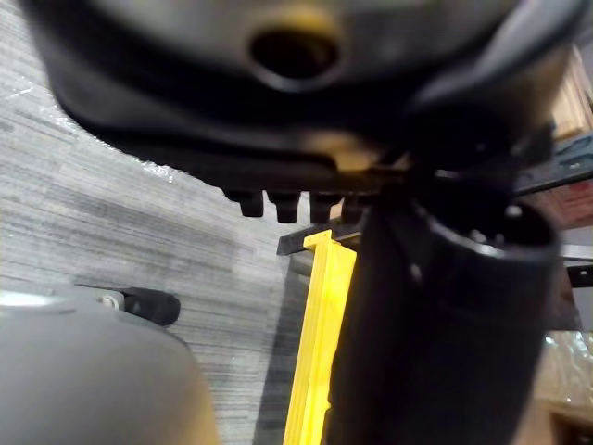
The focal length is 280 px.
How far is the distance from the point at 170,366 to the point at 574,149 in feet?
1.33

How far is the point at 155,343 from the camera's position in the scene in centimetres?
14.3

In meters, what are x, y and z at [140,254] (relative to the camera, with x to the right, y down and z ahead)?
(-0.342, 0.029, 0.563)

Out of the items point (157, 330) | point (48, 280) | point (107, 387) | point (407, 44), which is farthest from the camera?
point (48, 280)

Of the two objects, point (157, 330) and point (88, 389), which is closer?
point (88, 389)

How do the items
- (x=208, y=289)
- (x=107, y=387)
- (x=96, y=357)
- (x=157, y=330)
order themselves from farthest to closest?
(x=208, y=289), (x=157, y=330), (x=107, y=387), (x=96, y=357)

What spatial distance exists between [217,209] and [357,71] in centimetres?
66.9

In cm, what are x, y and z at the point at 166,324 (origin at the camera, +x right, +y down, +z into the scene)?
(-28.7, 16.8, 55.7)

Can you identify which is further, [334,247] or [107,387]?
[334,247]

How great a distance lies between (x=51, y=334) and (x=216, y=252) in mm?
498

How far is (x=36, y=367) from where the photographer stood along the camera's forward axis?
4.89 inches

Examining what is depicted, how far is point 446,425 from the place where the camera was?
0.05 m

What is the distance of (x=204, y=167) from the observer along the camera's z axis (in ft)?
0.20

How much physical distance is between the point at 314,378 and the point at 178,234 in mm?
413

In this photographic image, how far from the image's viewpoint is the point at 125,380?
0.10 m

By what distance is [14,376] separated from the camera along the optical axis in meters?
0.11

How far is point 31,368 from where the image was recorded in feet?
0.40

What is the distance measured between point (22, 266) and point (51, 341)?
469 mm

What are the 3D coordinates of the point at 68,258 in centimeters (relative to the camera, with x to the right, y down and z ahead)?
(-43.7, 3.2, 50.1)

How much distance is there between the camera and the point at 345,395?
0.06 meters

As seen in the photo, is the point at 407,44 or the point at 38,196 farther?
the point at 38,196

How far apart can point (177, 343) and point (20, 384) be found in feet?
0.23

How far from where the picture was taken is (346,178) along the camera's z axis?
62 millimetres
